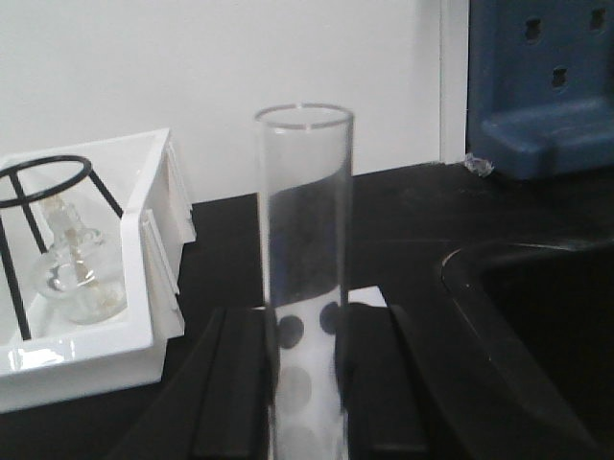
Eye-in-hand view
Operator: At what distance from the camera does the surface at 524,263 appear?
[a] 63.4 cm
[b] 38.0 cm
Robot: b
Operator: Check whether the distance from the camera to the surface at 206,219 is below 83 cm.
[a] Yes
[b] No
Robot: a
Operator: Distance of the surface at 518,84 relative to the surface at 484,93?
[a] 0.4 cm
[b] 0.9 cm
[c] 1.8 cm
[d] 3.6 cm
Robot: d
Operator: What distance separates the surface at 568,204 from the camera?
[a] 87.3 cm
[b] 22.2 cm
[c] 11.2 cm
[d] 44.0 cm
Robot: d
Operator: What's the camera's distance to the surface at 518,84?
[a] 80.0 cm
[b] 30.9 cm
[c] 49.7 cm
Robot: c
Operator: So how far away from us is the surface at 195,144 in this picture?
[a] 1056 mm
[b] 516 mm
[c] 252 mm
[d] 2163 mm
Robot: b
